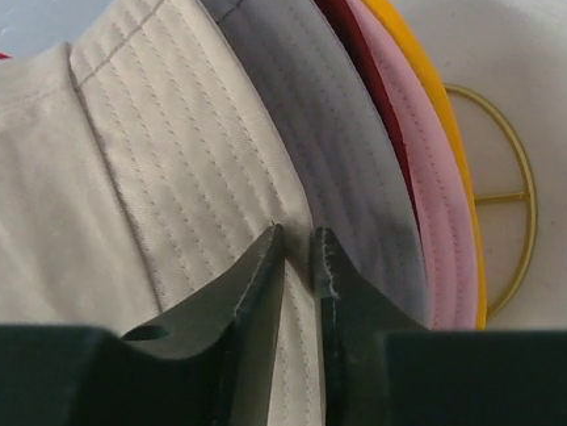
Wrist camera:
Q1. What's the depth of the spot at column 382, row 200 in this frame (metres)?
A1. 0.151

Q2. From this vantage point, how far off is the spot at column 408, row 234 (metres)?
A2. 0.151

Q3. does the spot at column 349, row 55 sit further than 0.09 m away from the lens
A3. Yes

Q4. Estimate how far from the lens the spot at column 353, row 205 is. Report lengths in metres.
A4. 0.152

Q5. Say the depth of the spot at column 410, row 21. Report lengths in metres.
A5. 0.309

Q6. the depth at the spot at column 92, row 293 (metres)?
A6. 0.157

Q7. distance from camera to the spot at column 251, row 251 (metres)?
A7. 0.120

